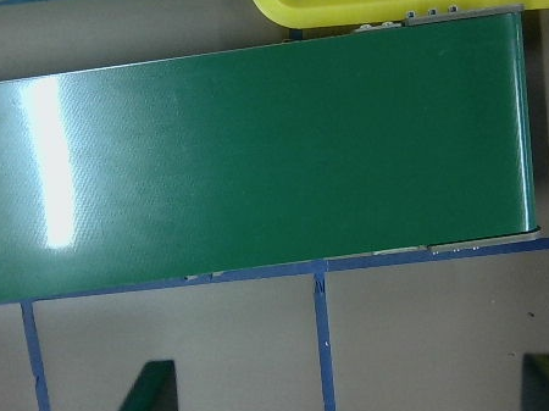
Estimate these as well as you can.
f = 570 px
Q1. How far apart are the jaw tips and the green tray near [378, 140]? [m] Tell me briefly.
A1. Roughly 0.242m.

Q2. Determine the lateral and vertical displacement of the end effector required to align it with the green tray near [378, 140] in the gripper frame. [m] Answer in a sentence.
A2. Go 0.039m to the right and 0.049m up.

